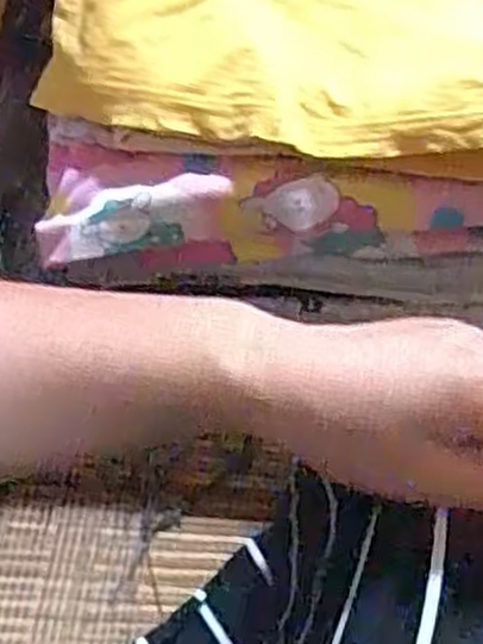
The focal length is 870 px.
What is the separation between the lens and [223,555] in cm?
47.0

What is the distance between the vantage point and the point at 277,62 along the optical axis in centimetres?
39.2

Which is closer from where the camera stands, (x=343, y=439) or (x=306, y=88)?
(x=343, y=439)

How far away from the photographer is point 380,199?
0.400m

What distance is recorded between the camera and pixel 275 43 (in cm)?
39.7

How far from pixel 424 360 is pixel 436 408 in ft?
0.054

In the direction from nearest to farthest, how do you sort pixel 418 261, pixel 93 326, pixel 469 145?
pixel 93 326
pixel 469 145
pixel 418 261

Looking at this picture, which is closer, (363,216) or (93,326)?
(93,326)

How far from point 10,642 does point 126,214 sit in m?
0.212

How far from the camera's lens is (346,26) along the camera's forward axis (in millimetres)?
408

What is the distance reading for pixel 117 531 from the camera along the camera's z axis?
0.465 metres

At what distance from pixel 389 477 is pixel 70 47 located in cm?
23.2

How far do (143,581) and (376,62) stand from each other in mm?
284

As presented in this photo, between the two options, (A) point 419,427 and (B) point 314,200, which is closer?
(A) point 419,427

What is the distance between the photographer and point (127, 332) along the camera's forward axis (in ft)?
1.043

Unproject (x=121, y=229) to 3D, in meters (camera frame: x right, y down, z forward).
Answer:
(-0.053, -0.042, 0.390)

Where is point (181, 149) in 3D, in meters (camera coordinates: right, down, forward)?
(-0.027, -0.077, 0.385)

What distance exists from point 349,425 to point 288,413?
0.069 ft

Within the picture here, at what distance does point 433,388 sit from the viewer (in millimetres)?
287

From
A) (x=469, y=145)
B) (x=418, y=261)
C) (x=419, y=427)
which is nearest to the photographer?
(x=419, y=427)

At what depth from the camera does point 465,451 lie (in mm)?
289

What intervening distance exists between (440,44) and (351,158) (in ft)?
0.241

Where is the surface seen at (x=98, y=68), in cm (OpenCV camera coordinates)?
(-6.3, -11.1, 37.6)
